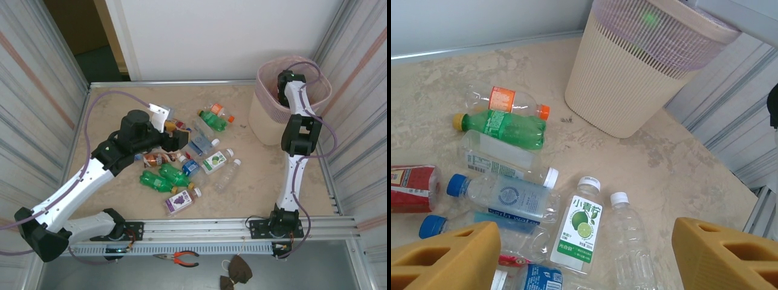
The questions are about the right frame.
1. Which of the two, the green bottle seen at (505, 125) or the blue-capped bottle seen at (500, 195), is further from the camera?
The green bottle
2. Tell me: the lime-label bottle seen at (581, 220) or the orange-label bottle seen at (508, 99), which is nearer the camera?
The lime-label bottle
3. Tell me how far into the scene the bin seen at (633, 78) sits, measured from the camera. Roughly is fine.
41 centimeters
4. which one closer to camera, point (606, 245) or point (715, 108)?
Point (606, 245)
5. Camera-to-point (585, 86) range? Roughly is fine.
48 centimeters
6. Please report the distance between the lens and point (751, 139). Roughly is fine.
63 centimeters
